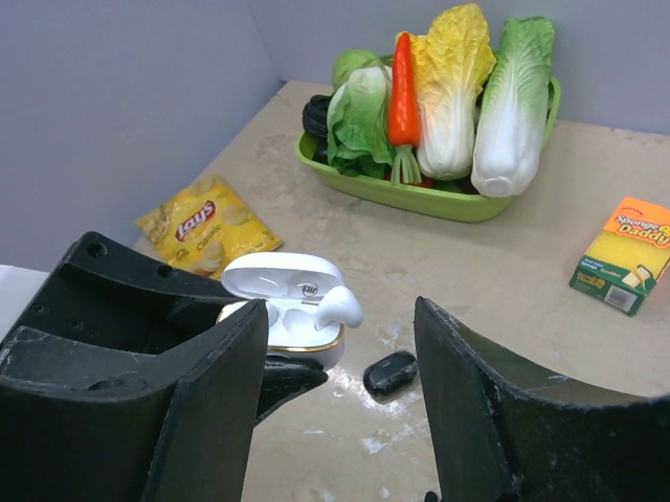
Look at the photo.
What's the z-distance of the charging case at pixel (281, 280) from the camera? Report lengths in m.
About 0.173 metres.
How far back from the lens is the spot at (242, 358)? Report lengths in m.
About 0.110 metres.
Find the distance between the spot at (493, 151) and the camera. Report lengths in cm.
Looks like 45.0 centimetres.
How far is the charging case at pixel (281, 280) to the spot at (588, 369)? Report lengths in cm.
About 40.1 centimetres.
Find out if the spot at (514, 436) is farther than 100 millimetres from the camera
no
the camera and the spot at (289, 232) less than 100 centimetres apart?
yes
